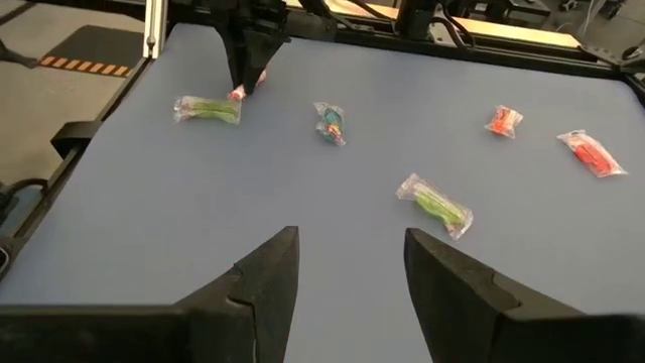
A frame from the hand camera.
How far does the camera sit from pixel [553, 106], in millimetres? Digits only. 465
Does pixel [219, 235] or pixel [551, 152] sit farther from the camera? pixel [551, 152]
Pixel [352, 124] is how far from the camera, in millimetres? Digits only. 379
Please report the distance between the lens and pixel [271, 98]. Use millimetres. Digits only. 392
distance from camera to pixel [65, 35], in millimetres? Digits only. 1892
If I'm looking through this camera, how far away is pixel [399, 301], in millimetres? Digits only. 246
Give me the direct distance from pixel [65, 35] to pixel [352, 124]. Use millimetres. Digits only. 2310
